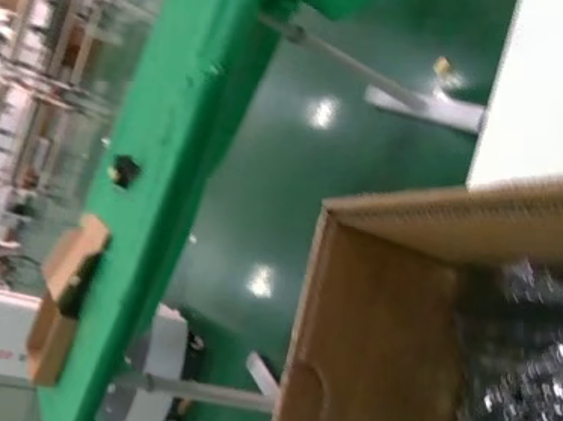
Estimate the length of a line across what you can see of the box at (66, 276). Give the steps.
True span ≈ 42.6 cm
Opposite edges: (31, 379), (88, 214)
Span in pixels = √((88 − 31)² + (379 − 214)²) = 175 px
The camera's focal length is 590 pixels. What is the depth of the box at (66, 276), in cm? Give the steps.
Depth = focal length × true span ÷ span in pixels = 590 × 42.6 ÷ 175 = 143.6 cm
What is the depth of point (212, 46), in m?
1.079
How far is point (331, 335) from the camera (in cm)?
35.3
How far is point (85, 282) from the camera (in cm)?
137.7
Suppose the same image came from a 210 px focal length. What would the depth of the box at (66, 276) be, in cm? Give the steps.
Depth = focal length × true span ÷ span in pixels = 210 × 42.6 ÷ 175 = 51.1 cm
